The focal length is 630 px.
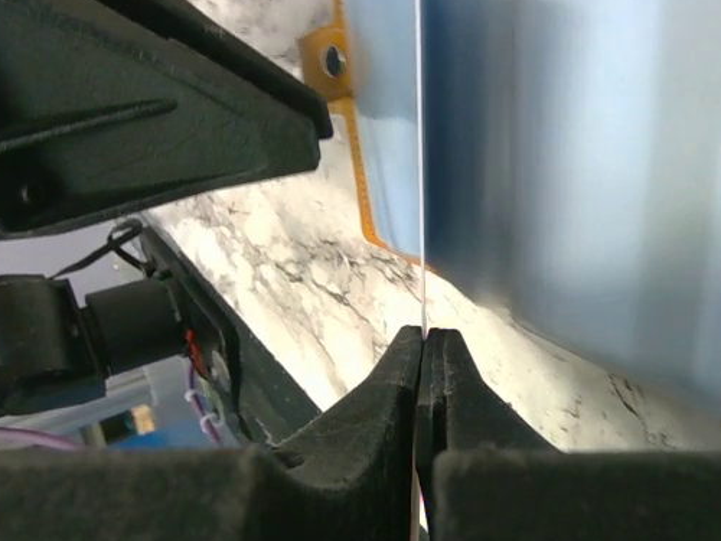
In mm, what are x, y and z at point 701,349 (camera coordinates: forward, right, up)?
(103, 61, -14)

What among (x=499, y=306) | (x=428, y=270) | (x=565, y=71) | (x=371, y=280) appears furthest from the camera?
(x=371, y=280)

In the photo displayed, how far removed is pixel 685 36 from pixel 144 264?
515 mm

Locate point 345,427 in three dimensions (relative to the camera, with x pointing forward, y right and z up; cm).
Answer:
(8.7, -0.2, -2.1)

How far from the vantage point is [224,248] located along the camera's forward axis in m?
0.387

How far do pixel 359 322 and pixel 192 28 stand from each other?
5.03 inches

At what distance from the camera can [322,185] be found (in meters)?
0.249

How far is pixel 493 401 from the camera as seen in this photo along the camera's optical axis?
9.4 cm

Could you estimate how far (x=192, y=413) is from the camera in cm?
63.9

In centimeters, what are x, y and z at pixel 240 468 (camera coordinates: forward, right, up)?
(3.5, -0.6, -1.0)

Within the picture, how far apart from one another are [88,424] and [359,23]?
2.117 feet

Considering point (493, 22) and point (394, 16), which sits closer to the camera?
point (493, 22)

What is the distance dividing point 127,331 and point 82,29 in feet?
1.133

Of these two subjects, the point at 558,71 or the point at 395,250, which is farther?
the point at 395,250

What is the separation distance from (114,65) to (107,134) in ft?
0.061

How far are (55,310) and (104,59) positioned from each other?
329mm

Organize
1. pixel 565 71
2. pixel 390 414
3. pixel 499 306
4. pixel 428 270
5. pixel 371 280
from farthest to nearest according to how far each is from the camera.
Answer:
pixel 371 280 > pixel 428 270 > pixel 499 306 > pixel 565 71 > pixel 390 414

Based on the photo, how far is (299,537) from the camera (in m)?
0.038

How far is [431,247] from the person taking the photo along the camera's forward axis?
175 millimetres

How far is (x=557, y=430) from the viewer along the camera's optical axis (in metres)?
0.164

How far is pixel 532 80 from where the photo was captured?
124 mm

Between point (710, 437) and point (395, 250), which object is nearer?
point (710, 437)

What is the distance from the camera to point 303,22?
8.91 inches
